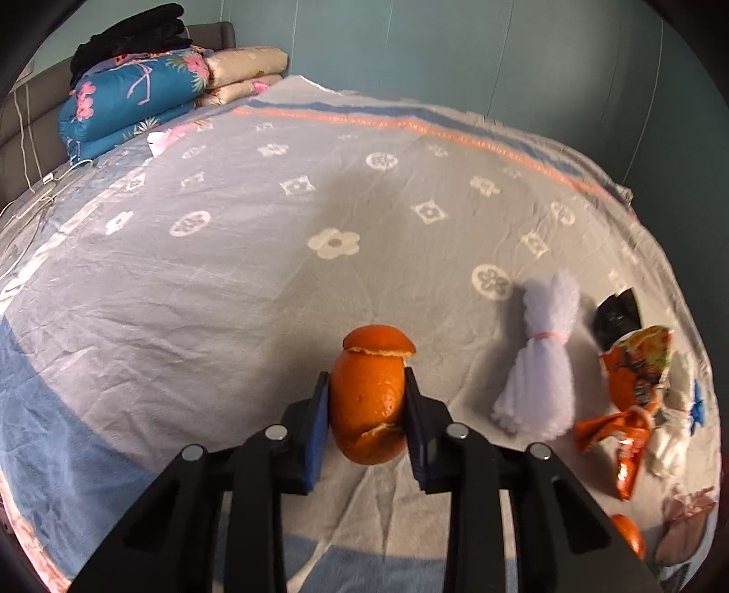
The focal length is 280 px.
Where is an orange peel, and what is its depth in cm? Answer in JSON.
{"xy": [369, 402], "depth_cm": 9.9}
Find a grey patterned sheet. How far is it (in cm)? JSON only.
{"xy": [274, 274], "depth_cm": 21.5}
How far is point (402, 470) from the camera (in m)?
0.13
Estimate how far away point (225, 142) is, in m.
0.38
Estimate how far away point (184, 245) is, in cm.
22.8
